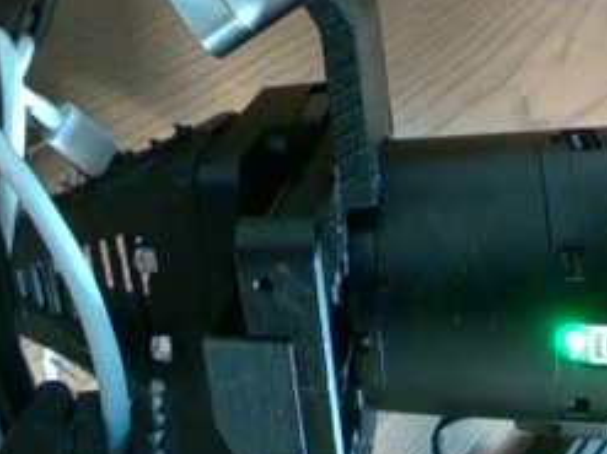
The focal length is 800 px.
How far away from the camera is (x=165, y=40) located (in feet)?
0.866

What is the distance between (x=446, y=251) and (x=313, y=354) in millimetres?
31

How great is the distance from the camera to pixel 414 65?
38.1 cm

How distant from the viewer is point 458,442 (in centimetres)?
46.6

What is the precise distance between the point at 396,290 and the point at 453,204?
18 millimetres

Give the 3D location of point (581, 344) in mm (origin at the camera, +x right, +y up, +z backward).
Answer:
(43, -18, -145)

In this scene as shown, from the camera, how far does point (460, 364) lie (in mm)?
150

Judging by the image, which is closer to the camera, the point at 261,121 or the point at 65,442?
the point at 65,442

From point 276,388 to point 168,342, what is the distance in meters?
0.029

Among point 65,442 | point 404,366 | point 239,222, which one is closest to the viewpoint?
point 65,442

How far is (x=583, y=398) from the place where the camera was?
14.9 centimetres

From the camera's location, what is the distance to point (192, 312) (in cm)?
15.2

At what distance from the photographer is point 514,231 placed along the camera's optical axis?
0.147 meters

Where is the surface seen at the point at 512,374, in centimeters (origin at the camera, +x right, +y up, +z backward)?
(3.4, -2.4, -14.9)

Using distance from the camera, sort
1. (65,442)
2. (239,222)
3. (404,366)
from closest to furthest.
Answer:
(65,442)
(239,222)
(404,366)

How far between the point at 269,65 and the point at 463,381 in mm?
180

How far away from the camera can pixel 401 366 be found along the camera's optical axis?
15.3cm

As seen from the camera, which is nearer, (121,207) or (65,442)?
(65,442)

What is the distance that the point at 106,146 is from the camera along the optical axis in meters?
0.192

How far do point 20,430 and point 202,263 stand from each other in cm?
7.4

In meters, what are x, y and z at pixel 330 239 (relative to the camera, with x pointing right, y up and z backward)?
(0.004, -0.002, -0.137)

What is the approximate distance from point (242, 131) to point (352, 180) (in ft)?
0.096

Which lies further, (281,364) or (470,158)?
(470,158)
